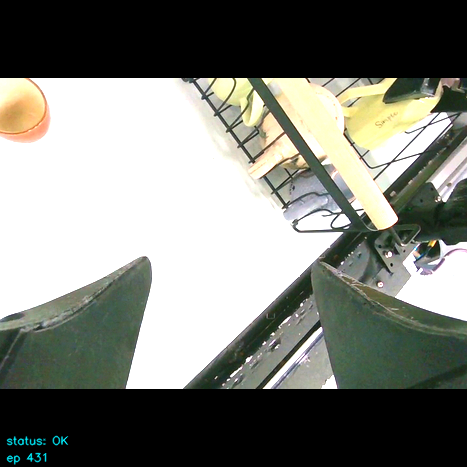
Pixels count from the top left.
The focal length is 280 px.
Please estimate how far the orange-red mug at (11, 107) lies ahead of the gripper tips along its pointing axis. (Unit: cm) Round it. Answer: 22cm
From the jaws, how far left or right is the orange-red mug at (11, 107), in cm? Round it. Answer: left 24cm
